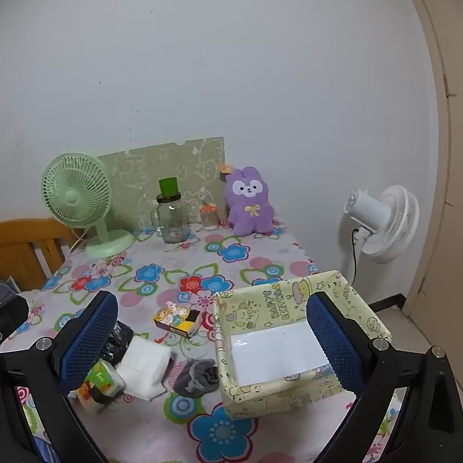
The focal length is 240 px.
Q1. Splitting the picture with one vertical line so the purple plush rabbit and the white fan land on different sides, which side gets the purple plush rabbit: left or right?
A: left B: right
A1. A

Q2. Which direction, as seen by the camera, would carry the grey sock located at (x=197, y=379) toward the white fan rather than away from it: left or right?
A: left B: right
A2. B

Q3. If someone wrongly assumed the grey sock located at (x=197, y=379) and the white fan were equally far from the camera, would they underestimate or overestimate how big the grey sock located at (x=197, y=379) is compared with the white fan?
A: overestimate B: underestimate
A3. A

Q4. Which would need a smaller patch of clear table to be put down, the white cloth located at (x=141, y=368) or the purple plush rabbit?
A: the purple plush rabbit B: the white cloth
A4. B

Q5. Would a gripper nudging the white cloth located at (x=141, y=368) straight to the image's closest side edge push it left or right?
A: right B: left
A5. B

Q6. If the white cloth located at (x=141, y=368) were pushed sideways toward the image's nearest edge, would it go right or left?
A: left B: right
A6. A

